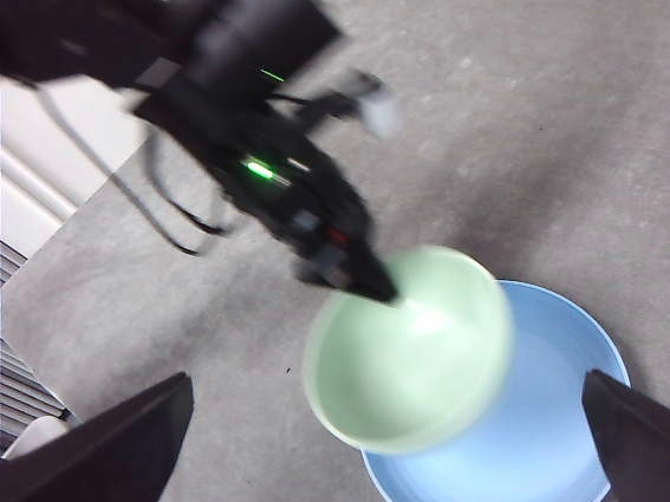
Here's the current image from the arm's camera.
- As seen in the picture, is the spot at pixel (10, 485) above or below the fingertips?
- Below
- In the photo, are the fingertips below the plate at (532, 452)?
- No
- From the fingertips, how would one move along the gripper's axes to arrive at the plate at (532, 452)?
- 0.101m right / 0.190m down / 0.197m forward
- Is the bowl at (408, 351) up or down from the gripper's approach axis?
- Down
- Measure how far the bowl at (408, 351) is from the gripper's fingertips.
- About 0.250m
